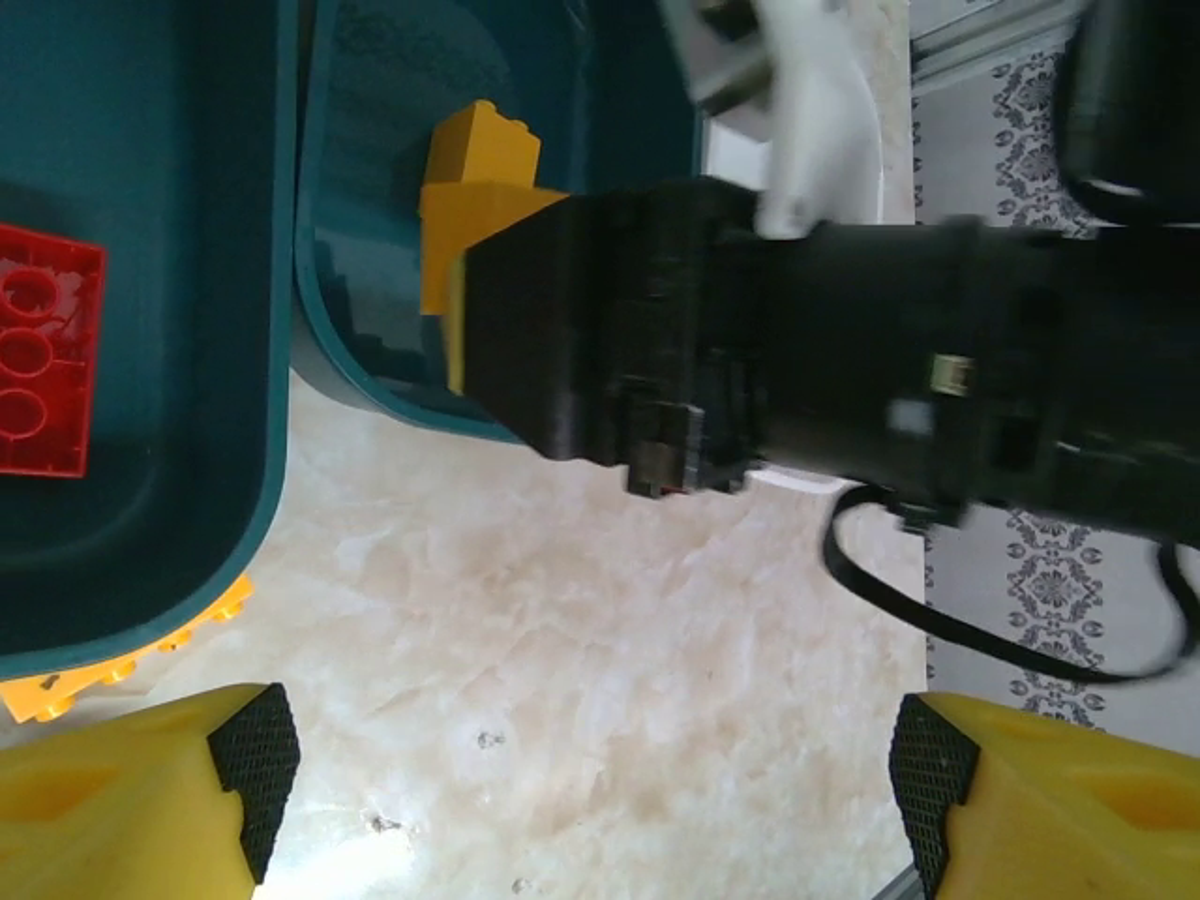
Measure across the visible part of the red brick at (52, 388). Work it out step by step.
True size ≈ 6.4 cm
Endpoints: (52, 235), (52, 477)
Size in pixels = 477 − 235 = 242 px
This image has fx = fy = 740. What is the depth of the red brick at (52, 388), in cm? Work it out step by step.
Depth = focal length × true size ÷ size in pixels = 740 × 6.4 ÷ 242 = 19.6 cm
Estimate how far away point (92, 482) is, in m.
0.217
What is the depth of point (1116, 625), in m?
0.579
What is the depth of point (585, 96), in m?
0.350
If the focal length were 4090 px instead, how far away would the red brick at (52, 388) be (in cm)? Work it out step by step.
Depth = focal length × true size ÷ size in pixels = 4090 × 6.4 ÷ 242 = 108.2 cm
